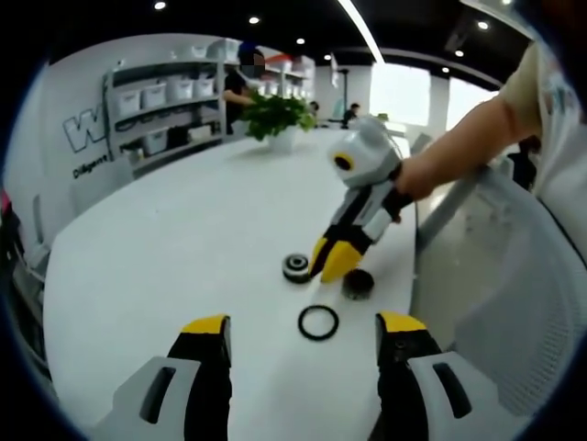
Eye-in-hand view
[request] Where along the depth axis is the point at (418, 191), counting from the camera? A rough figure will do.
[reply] ~9 inches
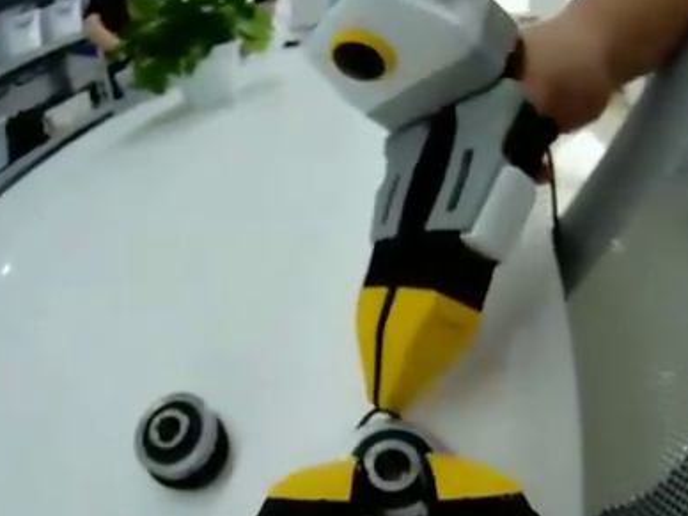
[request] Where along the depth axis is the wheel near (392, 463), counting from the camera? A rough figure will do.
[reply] ~5 inches
